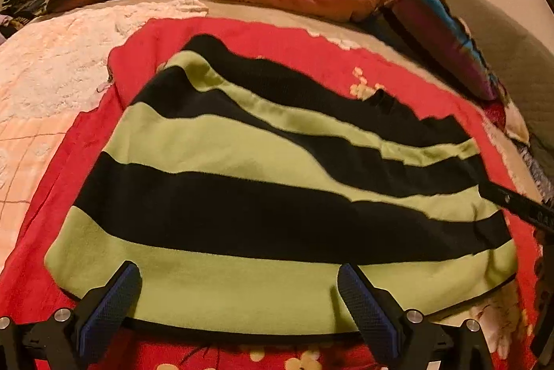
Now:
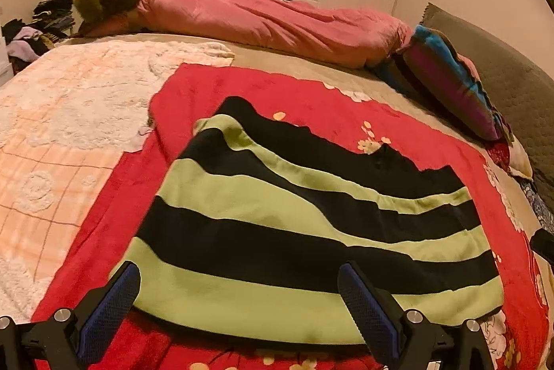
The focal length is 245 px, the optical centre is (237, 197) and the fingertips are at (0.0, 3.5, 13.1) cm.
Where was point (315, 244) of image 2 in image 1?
[310, 199]
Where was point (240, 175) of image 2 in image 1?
[206, 115]
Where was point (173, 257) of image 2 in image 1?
[123, 229]
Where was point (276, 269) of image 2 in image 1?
[259, 236]
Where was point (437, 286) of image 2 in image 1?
[456, 250]
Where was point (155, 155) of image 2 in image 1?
[112, 110]
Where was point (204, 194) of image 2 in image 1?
[159, 143]
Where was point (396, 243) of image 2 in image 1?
[407, 198]
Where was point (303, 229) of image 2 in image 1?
[292, 179]
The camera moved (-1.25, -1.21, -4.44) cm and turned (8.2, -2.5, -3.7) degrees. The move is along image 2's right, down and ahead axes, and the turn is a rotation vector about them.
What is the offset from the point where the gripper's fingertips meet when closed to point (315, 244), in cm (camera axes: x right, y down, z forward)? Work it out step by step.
Match in image 1: (310, 199)
Lens distortion: small
With the camera's turn undone = (310, 199) rotated by (-8.2, 2.5, 3.7) degrees = (321, 240)
Shift in x = 321 - 315 = 6 px, too small to triangulate
Depth ~ 16.7 cm
Right of the camera ~ 5.6 cm
Down from the camera ~ 3.3 cm
Offset = (right, down, depth) - fingertips = (5.6, 3.3, 16.7) - (0.0, 3.5, 13.1) = (5.6, -0.2, 3.6) cm
Would the fingertips close on that exact spot? no
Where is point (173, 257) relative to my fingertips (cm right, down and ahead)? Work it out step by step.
Match in image 1: (123, 229)
Lens distortion: too large to triangulate
Depth ~ 16.1 cm
Right of the camera ~ -4.4 cm
Down from the camera ~ 4.1 cm
Offset = (right, down, depth) - fingertips = (-4.4, 4.1, 16.1) - (0.0, 3.5, 13.1) = (-4.4, 0.6, 3.0) cm
Would the fingertips close on that exact spot? no
